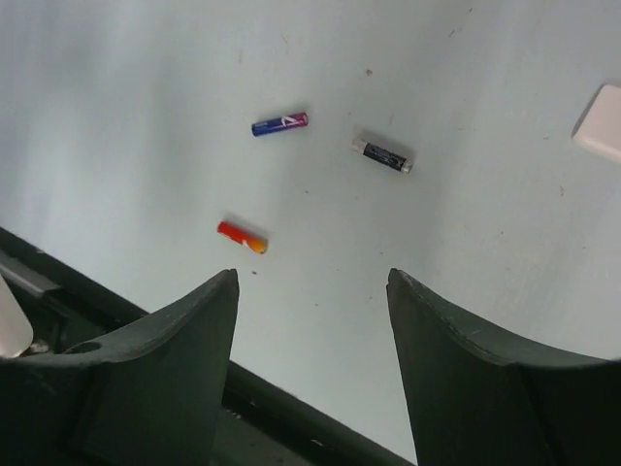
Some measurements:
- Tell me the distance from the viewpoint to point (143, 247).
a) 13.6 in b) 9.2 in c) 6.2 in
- a) 13.6 in
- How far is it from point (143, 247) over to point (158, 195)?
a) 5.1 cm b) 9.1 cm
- a) 5.1 cm
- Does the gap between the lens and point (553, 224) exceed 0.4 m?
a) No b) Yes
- a) No
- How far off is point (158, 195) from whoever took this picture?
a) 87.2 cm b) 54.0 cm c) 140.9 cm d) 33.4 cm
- d) 33.4 cm
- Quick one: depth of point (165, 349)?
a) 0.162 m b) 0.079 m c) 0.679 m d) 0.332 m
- b) 0.079 m
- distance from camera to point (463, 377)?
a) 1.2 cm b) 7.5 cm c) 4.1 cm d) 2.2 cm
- b) 7.5 cm
